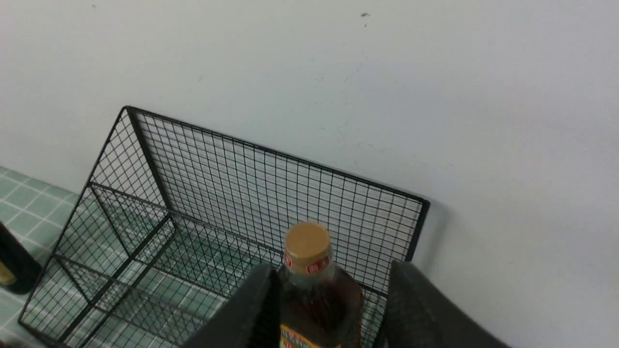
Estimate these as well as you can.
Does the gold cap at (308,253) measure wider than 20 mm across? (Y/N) Y
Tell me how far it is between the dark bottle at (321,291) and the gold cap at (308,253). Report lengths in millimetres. ~44 mm
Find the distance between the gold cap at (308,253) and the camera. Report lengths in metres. ~0.295 m
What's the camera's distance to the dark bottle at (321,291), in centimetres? ~32.3 cm
